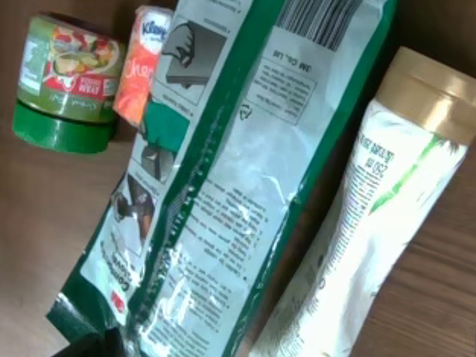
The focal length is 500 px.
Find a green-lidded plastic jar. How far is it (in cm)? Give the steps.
Location: (72, 64)
Endpoints: (60, 151), (78, 21)
Apparent span = √((78 - 60)² + (151 - 21)²) = 131 px
Actual span ≈ 8.6 cm
Distance = focal length × actual span / apparent span = 500 × 8.6 / 131 = 32.8 cm
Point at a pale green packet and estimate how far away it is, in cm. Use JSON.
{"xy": [285, 9], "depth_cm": 23.3}
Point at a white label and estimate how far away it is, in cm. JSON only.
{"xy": [403, 164], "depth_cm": 20.3}
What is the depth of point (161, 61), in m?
0.282
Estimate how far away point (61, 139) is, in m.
0.332
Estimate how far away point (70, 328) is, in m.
0.321
